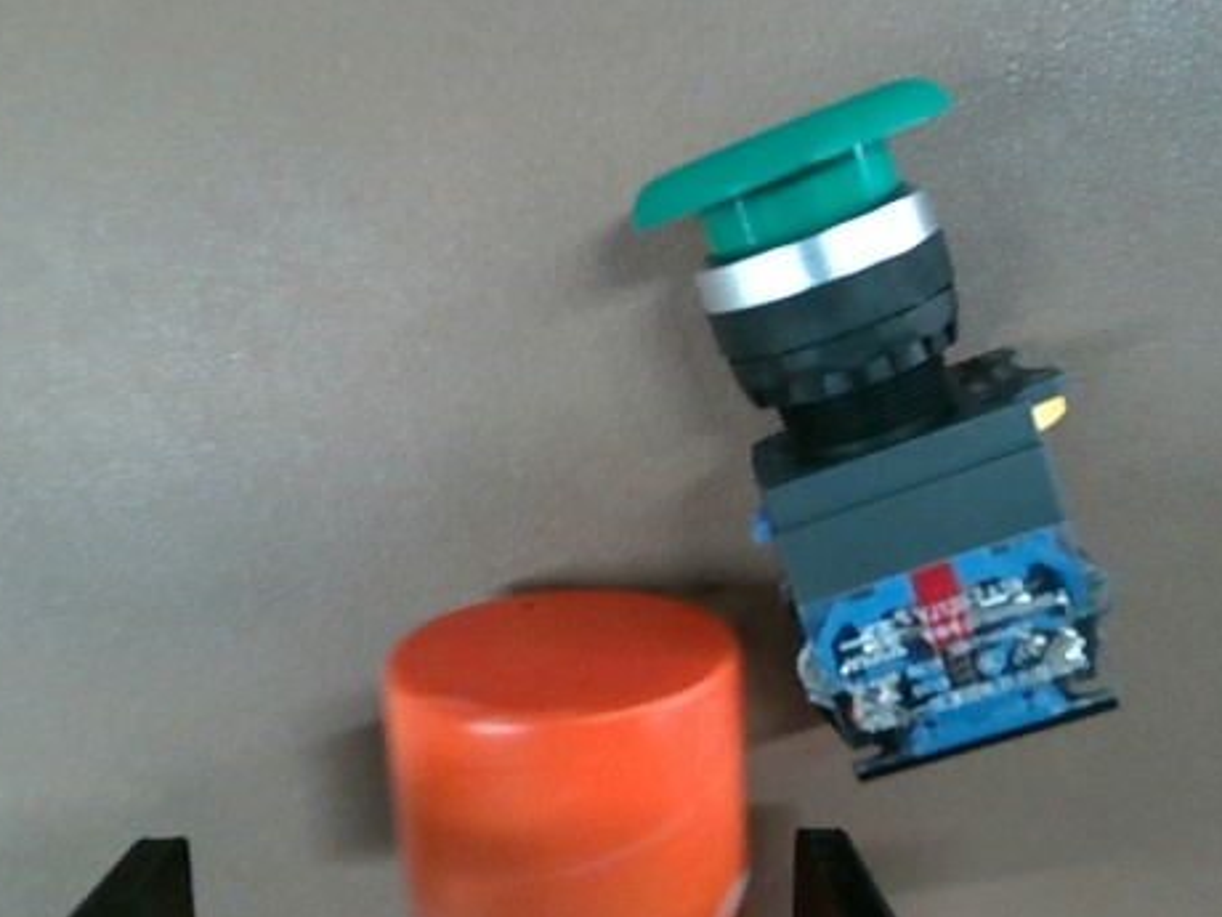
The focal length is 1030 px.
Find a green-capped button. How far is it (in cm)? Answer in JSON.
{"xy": [816, 171], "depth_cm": 11.6}
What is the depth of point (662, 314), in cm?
14.6
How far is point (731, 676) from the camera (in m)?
0.125
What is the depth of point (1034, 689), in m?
0.122
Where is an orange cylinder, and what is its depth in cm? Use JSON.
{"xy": [564, 721], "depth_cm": 11.5}
